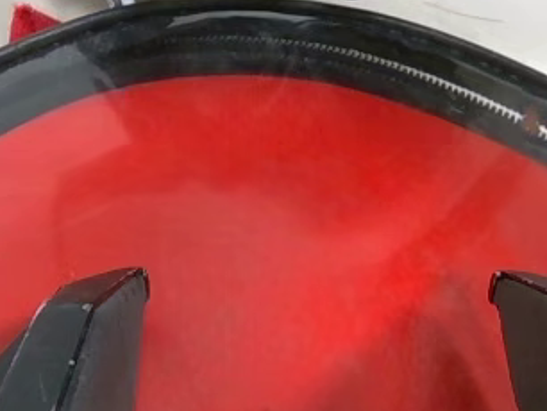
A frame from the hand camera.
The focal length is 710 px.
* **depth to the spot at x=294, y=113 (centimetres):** 15.2
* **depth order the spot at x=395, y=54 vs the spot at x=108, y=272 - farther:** spot at x=395, y=54
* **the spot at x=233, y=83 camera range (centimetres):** 15.2
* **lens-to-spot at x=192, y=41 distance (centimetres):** 15.3
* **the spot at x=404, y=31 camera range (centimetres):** 16.4
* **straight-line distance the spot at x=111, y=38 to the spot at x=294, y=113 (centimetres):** 4.0
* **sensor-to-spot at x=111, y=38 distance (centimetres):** 14.4
